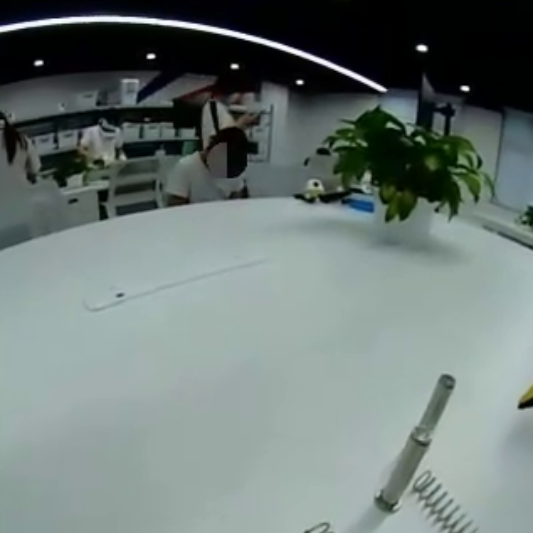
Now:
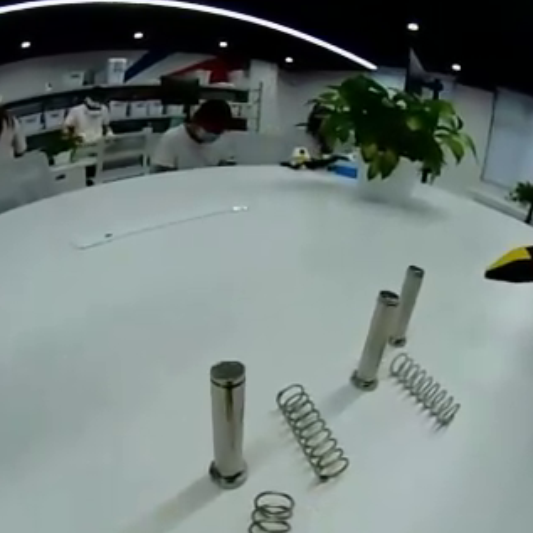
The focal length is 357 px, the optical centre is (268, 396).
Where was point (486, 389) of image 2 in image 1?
[506, 491]
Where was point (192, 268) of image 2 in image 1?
[211, 347]
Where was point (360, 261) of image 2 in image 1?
[383, 332]
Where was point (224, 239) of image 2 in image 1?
[242, 305]
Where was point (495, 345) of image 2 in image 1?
[516, 432]
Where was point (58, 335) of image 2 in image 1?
[75, 432]
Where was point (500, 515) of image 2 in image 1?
out of view
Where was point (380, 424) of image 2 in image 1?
out of view
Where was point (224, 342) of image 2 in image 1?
[249, 453]
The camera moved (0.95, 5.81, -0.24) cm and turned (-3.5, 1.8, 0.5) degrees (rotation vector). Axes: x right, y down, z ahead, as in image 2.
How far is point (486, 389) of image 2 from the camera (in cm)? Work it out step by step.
Same point in image 1: (506, 491)
Lens distortion: too large to triangulate
Depth ≈ 21.6 cm
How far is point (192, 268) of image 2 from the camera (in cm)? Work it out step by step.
Same point in image 1: (211, 347)
Lens distortion: too large to triangulate
Depth ≈ 32.2 cm
